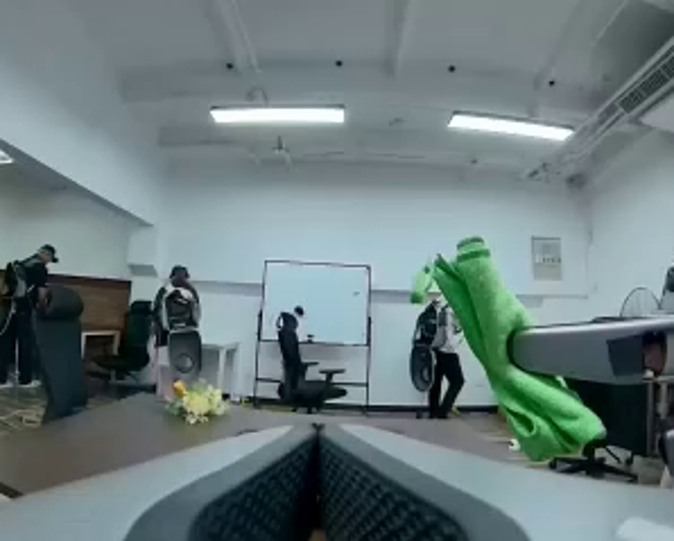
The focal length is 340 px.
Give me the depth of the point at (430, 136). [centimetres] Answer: Roughly 366 centimetres from the viewpoint.
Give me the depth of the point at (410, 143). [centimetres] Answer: Roughly 366 centimetres from the viewpoint.
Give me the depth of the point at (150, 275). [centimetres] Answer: Roughly 383 centimetres from the viewpoint.
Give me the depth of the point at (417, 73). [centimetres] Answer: Roughly 286 centimetres from the viewpoint.
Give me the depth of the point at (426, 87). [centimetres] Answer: Roughly 286 centimetres from the viewpoint.
